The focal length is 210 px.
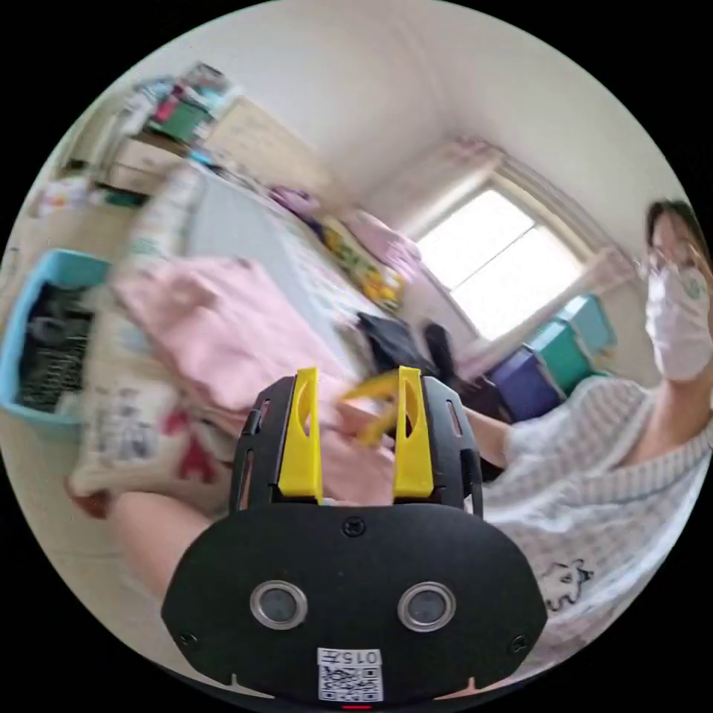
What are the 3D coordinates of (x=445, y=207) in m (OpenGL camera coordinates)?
(1.070, 1.886, -1.987)

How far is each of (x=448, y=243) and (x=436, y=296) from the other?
80.2 cm

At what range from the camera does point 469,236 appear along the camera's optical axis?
6.584ft

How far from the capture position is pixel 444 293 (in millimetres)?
2004

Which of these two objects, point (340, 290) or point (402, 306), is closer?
point (340, 290)

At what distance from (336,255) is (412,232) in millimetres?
1094

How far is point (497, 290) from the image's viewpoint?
1.870 m

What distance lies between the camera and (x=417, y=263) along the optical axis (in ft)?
5.827

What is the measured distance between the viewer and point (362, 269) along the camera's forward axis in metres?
1.646

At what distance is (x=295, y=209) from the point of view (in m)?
1.717

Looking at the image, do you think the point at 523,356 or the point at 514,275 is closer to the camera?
the point at 523,356

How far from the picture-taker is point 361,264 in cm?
164.2

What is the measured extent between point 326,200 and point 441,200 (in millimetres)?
1382

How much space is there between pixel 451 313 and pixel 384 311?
69.3cm

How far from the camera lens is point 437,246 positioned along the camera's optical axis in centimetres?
220.3

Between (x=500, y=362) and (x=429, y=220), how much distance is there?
6.040ft

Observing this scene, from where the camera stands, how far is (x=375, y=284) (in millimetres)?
1672

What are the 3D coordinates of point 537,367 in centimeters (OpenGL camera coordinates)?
(115.2, -3.0, -104.4)

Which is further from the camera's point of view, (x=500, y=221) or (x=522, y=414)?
(x=500, y=221)

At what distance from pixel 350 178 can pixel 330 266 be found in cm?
166.7

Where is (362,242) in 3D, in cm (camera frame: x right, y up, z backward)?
(4.1, 106.2, -166.7)
